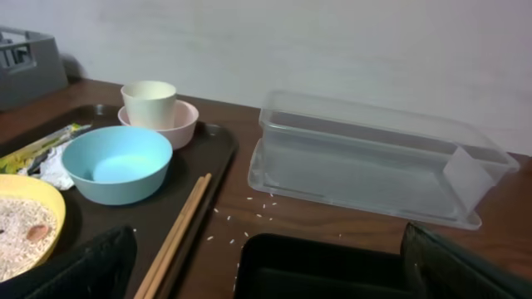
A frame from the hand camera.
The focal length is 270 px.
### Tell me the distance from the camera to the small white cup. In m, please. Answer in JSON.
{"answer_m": 0.372}

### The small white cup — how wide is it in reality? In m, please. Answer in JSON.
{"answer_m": 0.065}

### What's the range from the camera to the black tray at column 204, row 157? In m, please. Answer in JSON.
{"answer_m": 0.418}

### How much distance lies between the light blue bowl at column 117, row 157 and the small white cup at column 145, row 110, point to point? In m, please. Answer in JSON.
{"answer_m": 0.073}

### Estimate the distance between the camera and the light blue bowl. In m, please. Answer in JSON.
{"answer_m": 0.361}

